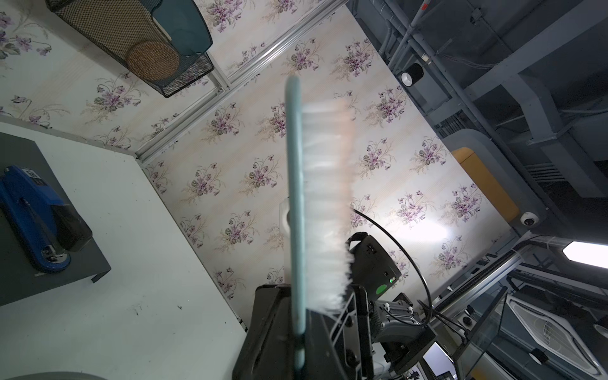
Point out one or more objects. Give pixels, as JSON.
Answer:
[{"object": "blue stapler", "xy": [36, 217]}]

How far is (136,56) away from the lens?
434 millimetres

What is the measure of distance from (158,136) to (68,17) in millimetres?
471

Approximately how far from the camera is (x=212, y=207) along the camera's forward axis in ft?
2.519

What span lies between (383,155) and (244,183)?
526 millimetres

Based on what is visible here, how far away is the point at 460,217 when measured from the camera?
2.617 feet

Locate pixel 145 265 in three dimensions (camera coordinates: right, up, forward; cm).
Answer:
(-35.4, -16.6, 48.4)

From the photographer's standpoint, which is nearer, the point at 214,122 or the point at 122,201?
the point at 122,201

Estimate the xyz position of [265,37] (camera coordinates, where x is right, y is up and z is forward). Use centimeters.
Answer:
(-12.7, 50.8, 76.6)

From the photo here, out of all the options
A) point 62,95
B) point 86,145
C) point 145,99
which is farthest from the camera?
point 145,99

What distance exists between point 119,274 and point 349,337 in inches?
18.98

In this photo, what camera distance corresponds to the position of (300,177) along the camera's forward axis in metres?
0.077

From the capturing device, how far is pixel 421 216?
79.3 centimetres

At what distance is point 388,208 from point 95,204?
2.762 feet

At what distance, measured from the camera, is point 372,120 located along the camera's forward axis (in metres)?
0.809

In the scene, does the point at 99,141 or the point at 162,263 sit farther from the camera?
the point at 99,141

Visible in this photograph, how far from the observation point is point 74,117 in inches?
20.93

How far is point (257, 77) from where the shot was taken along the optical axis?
2.623 ft
